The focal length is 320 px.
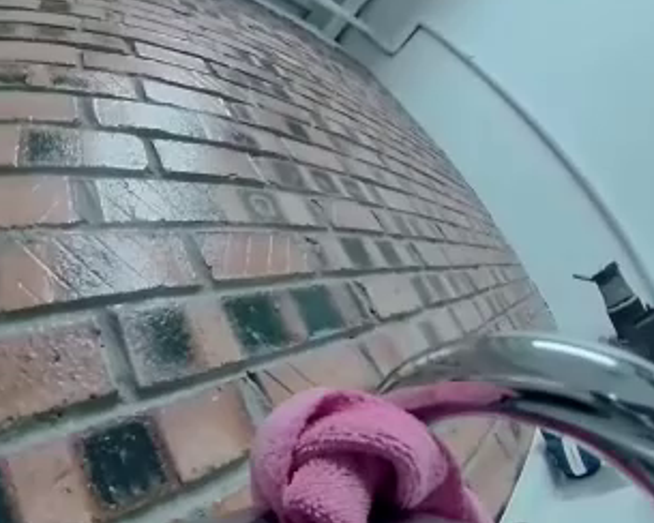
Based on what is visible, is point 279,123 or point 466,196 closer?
point 279,123

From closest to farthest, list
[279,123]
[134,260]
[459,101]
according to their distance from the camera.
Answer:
1. [134,260]
2. [279,123]
3. [459,101]

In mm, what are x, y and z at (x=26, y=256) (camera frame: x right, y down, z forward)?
(-178, -13, 153)

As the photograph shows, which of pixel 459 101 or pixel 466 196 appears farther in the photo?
pixel 459 101

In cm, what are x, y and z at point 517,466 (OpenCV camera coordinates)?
(27.9, 27.4, 36.0)

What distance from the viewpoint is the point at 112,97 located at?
28.8 centimetres

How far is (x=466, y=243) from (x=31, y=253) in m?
0.81

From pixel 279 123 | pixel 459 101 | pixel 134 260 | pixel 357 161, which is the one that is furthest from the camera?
pixel 459 101

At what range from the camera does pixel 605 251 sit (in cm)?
105.6

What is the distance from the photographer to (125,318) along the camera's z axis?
172 millimetres

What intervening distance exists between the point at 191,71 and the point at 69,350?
42.7 cm

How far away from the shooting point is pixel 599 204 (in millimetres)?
1075

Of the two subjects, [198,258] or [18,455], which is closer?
[18,455]

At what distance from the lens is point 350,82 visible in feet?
3.55

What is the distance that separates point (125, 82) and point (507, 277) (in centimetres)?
97.8

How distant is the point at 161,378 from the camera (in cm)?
16.4

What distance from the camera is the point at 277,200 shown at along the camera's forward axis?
352 millimetres

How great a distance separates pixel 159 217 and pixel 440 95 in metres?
1.59

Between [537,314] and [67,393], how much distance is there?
1.18m

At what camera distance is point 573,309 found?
112.5 cm

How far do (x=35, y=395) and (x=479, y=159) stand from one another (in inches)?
62.23

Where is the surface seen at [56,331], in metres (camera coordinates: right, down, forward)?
(-0.147, 0.030, 0.141)

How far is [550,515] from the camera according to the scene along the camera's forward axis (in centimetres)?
28.2
